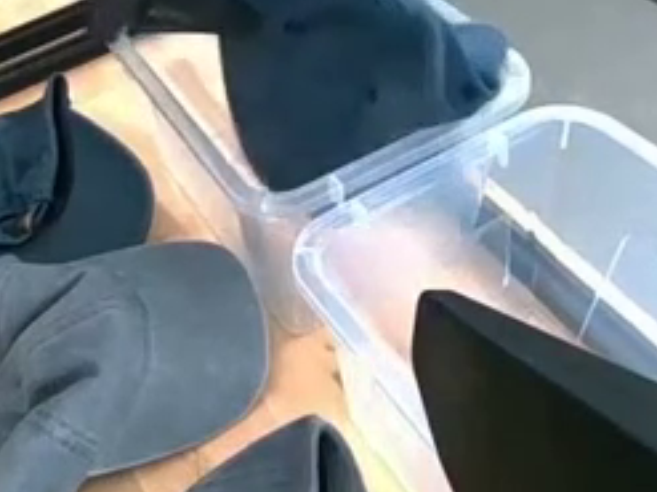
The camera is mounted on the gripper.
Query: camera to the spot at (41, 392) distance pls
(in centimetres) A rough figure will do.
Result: About 49 cm.
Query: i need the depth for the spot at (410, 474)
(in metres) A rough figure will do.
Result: About 0.51 m.
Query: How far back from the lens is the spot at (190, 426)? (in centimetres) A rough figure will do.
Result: About 51 cm.
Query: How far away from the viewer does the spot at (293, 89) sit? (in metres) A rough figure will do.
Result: About 0.52 m.
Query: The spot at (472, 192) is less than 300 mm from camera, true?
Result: No.
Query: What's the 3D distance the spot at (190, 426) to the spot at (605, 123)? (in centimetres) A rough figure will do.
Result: About 28 cm.
